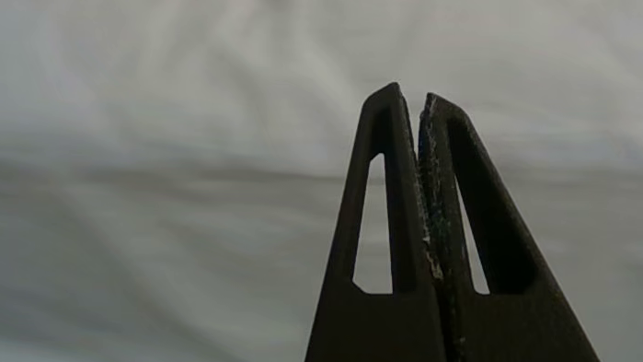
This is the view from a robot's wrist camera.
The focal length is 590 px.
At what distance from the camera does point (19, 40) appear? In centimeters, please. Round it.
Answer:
about 33 centimetres
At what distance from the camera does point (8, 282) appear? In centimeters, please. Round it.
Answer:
about 40 centimetres
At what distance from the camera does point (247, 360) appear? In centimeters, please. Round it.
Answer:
about 40 centimetres
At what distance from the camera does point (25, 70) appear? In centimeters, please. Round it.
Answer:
about 32 centimetres
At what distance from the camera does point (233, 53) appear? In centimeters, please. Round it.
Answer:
about 31 centimetres
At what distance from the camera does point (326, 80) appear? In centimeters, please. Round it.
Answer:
about 30 centimetres
